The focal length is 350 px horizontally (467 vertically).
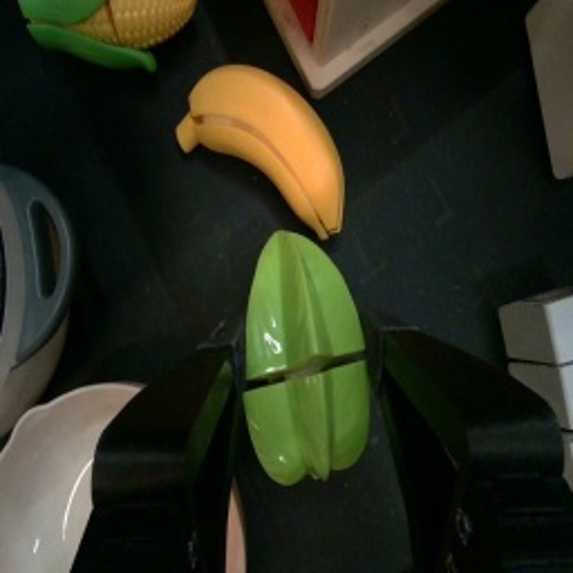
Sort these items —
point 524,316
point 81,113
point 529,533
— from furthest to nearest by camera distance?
point 81,113
point 524,316
point 529,533

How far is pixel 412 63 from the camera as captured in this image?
0.20 m

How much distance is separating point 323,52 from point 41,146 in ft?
0.51

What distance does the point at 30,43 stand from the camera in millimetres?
195

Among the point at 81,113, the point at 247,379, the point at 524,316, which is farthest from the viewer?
the point at 81,113

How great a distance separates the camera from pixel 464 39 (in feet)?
0.68

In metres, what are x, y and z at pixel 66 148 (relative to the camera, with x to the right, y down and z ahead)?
(-0.121, -0.055, 0.189)

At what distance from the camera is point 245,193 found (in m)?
0.19

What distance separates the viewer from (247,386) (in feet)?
0.41

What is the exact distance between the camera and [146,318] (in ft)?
0.59

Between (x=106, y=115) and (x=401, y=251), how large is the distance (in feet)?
0.56

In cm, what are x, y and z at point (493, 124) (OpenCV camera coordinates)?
(11.8, -6.9, 20.1)

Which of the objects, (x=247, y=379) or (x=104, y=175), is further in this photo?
(x=104, y=175)

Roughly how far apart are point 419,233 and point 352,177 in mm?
43

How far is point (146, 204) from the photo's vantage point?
188mm

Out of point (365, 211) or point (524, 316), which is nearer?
point (524, 316)

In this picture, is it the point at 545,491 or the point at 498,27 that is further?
the point at 498,27

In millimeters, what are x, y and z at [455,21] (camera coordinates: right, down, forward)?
(99, -118, 207)

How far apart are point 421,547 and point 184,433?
7.3cm

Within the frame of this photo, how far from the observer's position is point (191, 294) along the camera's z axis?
0.18 meters

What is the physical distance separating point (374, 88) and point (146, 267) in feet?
0.48

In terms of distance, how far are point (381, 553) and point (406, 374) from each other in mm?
109

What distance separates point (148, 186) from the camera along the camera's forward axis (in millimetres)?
189
